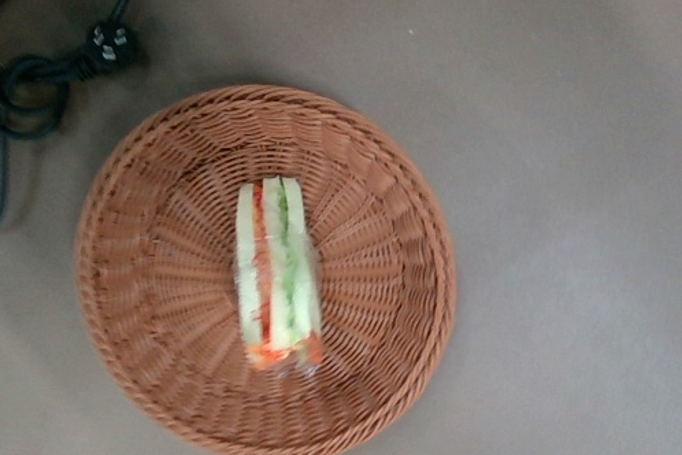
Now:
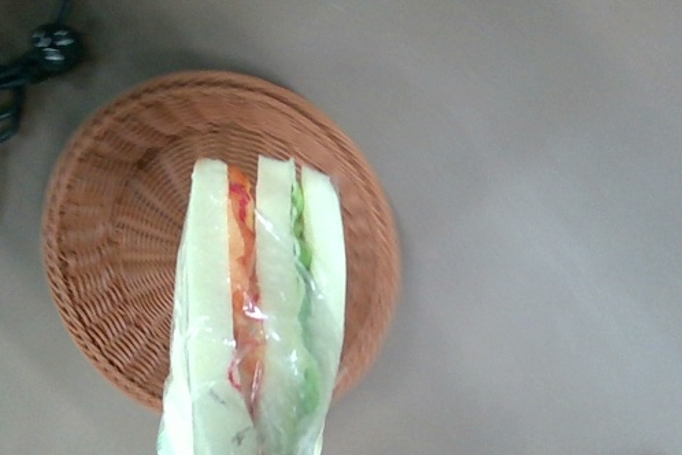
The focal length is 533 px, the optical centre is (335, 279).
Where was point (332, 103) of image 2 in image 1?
[394, 130]
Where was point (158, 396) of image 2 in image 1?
[181, 421]
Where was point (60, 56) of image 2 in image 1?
[113, 55]
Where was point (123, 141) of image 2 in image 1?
[175, 151]
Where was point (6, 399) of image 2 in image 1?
[11, 408]
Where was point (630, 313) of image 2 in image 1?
[681, 371]
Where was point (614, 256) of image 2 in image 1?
[670, 312]
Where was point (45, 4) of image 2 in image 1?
[102, 0]
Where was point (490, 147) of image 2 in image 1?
[554, 189]
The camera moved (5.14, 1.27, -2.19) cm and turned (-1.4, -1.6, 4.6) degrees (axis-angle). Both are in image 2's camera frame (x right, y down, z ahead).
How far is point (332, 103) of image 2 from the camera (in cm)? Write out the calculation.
In image 1: (394, 130)
Lens distortion: small
Without the rotation = (394, 130) rotated by (1.4, 1.6, -4.6) degrees = (397, 110)
Disparity in x = 397 - 332 = 65 px
Pixels from centre = 397 - 335 = 62 px
Depth = (focal length × move right - pixels from centre × move ahead) / disparity = (533 × 5.14 - 62 × (-2.19)) / 65 = (2739.62 - (-135.78)) / 65 = 2875.4 / 65 = 44.2 cm
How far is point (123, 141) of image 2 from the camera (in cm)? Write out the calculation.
In image 1: (175, 151)
Lens distortion: small
Without the rotation = (175, 151) rotated by (1.4, 1.6, -4.6) degrees = (180, 151)
Disparity in x = 180 - 123 = 57 px
Pixels from centre = 180 - 335 = -155 px
Depth = (focal length × move right - pixels from centre × move ahead) / disparity = (533 × 5.14 - (-155) × (-2.19)) / 57 = (2739.62 - 339.45) / 57 = 2400.17 / 57 = 42.1 cm
